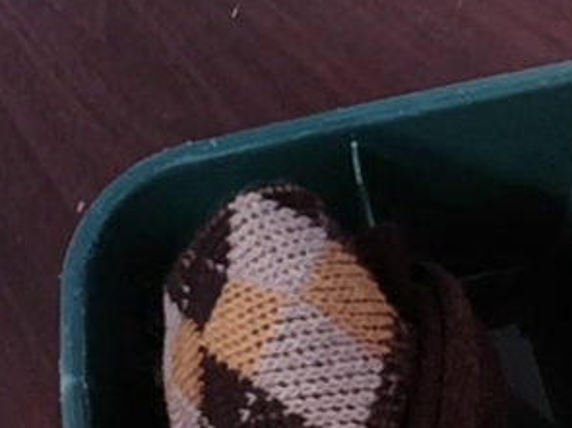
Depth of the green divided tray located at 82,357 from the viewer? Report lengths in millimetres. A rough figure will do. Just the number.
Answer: 121
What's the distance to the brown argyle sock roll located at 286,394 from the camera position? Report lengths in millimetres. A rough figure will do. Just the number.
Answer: 80
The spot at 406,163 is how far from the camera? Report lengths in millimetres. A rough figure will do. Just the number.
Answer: 149
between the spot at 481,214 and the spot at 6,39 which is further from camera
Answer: spot at 6,39
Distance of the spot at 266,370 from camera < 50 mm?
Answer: No.
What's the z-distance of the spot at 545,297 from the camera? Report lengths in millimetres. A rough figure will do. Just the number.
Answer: 194
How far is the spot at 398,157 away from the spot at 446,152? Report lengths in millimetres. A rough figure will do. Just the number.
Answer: 11
